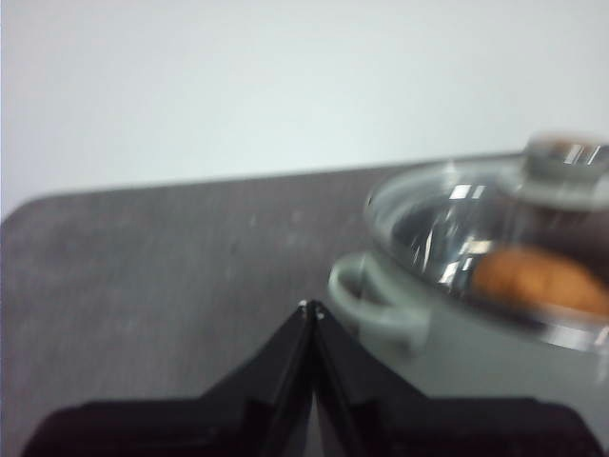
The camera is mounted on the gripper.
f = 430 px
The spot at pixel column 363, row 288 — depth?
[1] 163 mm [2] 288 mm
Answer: 2
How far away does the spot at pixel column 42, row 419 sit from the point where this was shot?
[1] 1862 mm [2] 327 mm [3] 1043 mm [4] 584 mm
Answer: 2
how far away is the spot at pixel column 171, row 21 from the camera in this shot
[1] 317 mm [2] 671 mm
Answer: 2
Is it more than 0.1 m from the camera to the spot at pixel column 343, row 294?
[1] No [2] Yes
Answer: 2
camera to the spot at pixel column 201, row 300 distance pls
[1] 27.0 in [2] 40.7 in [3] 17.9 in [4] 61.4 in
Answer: 3
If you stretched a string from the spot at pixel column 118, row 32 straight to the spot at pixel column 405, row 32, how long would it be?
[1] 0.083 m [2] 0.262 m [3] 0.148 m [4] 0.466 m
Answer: 4
